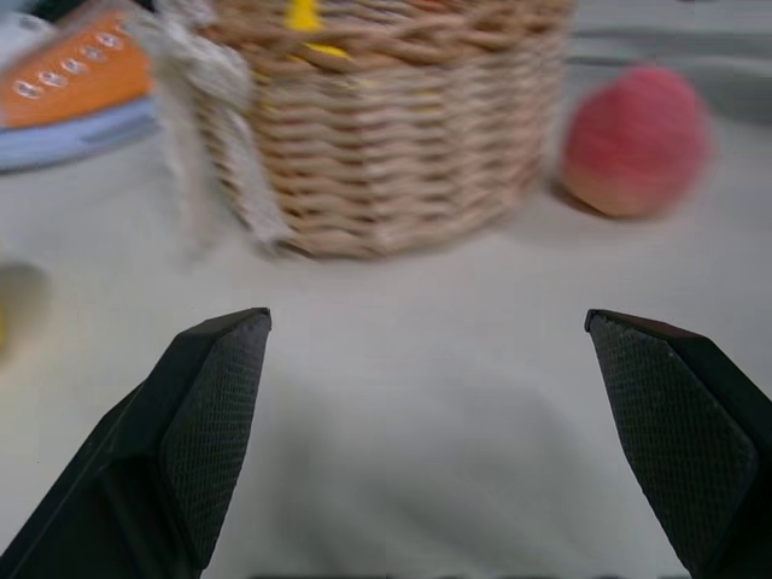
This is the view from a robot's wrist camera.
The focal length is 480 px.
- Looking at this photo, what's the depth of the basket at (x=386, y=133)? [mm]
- approximately 187 millimeters
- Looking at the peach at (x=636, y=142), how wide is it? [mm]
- approximately 66 millimeters
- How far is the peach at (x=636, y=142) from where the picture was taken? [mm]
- approximately 213 millimeters
